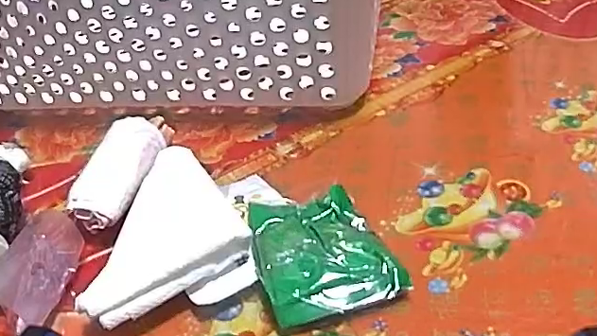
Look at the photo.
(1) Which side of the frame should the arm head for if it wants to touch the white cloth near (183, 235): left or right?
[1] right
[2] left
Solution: 2
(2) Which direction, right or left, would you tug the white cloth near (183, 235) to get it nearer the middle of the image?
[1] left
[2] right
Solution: 2
